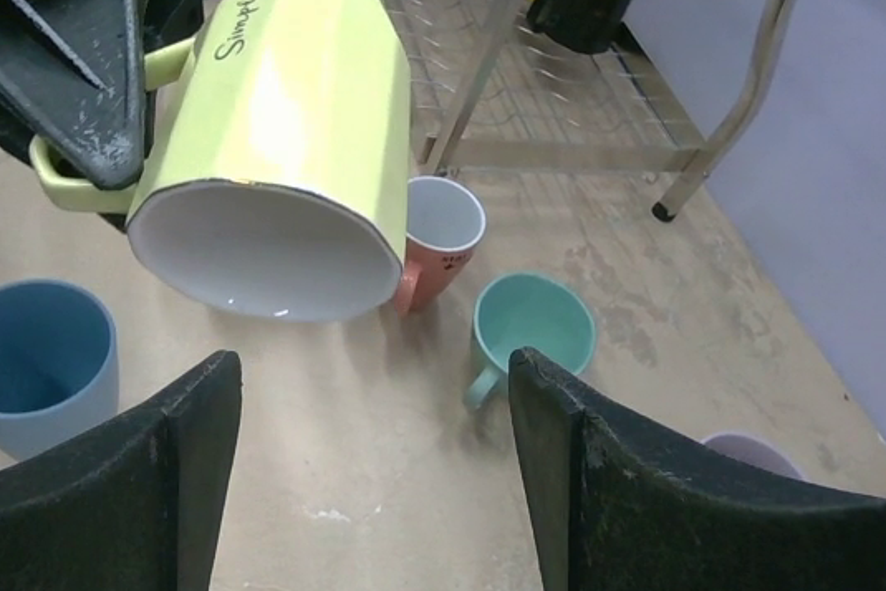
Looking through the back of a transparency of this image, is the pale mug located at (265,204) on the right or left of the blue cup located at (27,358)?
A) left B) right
A
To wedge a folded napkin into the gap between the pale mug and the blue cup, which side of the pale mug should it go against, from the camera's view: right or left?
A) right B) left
B
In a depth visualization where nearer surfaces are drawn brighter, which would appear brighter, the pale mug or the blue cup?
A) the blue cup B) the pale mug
B
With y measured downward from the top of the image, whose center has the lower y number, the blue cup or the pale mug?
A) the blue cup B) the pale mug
B
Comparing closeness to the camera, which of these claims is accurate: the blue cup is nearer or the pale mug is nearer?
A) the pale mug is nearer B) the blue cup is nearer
A
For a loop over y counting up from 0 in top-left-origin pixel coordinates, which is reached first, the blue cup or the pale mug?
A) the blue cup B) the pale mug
B
